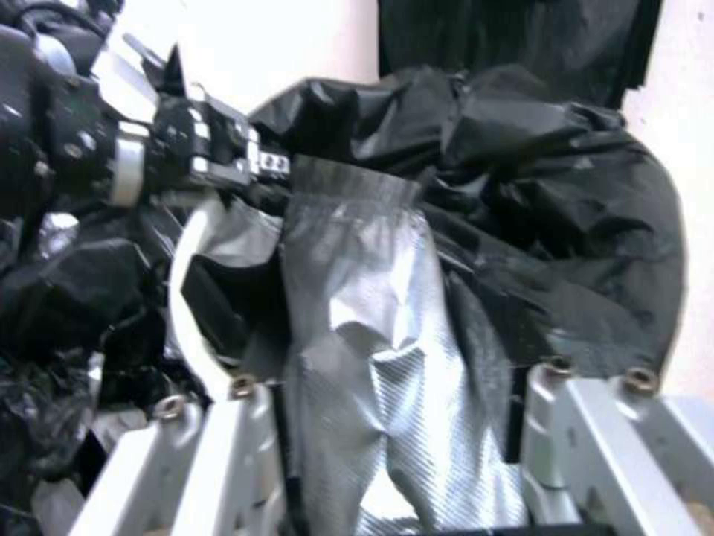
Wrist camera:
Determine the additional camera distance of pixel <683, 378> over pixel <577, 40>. 110 mm
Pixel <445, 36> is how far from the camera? 407 mm
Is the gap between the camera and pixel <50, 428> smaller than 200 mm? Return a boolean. false
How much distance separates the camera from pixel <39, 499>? 392 mm
